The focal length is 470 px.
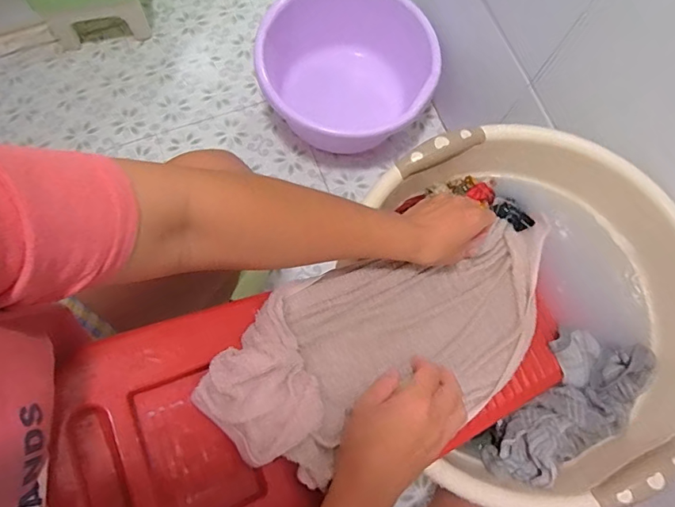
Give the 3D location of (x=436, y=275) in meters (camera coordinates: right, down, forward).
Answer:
(0.108, 0.024, 0.512)

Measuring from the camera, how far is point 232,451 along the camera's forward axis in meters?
0.37

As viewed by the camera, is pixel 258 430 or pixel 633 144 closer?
pixel 258 430

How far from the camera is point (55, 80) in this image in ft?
3.49

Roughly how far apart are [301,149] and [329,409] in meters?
0.73

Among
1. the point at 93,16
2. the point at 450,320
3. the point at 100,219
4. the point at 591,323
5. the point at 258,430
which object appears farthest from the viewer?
the point at 93,16

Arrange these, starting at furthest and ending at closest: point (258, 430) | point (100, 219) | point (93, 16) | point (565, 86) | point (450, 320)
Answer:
point (565, 86) > point (93, 16) > point (450, 320) > point (258, 430) > point (100, 219)

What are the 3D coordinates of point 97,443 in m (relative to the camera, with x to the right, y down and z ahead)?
(-0.173, 0.137, 0.333)

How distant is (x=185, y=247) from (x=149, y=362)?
0.343 ft

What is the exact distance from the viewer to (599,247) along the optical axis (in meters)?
0.61

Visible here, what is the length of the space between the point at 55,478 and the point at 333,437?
0.20m

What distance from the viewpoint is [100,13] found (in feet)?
3.29

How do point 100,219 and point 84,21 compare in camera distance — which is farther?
point 84,21

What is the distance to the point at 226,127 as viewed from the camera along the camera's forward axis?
3.397 feet

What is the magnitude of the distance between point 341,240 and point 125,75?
91.2 cm

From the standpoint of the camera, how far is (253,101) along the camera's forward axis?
1053 mm

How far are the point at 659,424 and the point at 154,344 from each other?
20.84 inches

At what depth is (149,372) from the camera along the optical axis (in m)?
0.35

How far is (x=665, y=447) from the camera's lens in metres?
0.48

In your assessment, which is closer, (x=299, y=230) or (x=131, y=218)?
(x=131, y=218)

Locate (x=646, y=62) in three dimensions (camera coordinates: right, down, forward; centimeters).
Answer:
(66.4, -41.0, 102.2)

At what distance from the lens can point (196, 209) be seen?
1.035 ft

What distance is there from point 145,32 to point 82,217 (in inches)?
39.75
